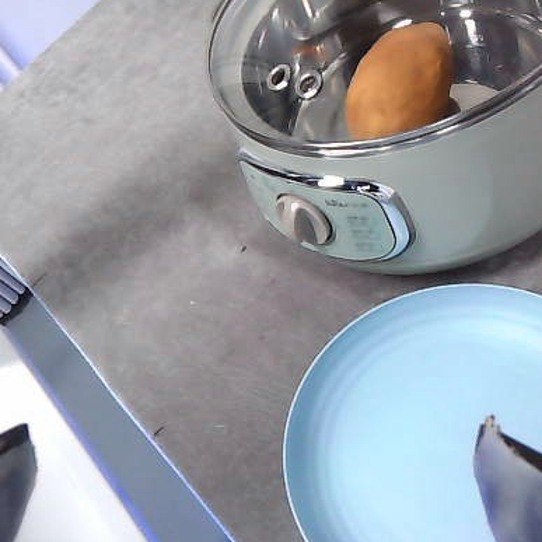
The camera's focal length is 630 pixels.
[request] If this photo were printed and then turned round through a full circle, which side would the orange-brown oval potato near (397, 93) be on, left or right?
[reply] Right.
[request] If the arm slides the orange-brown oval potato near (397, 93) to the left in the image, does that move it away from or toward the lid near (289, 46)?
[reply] Toward.
